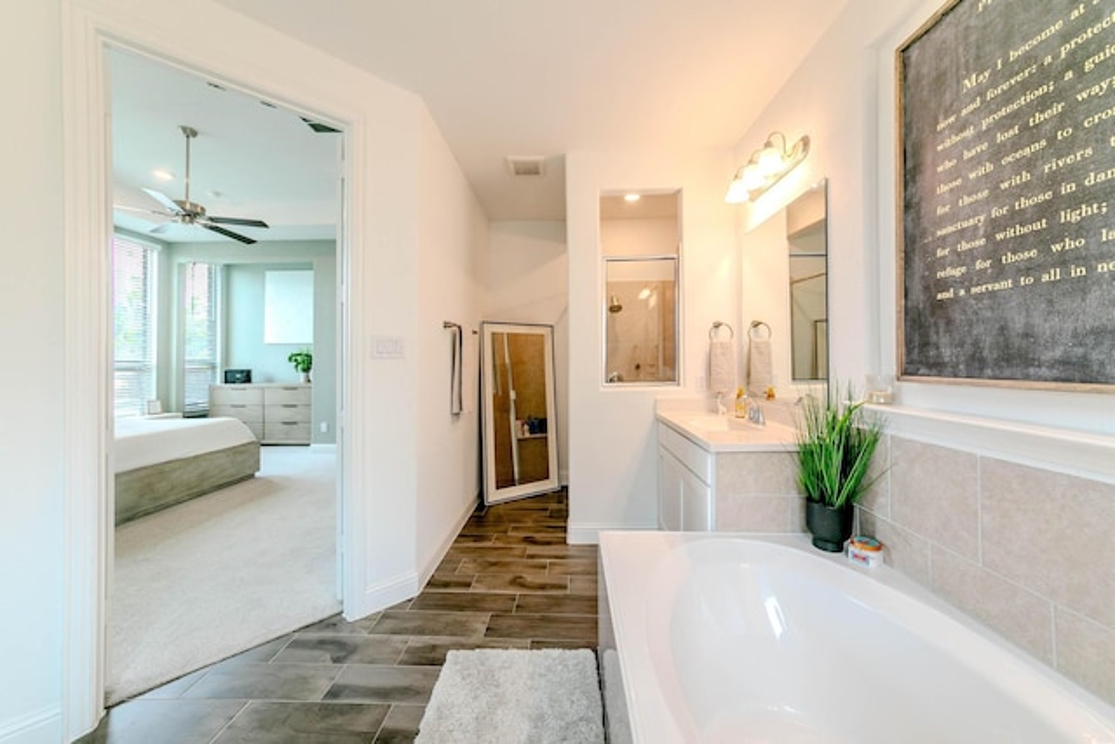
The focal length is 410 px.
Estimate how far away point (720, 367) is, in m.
2.58
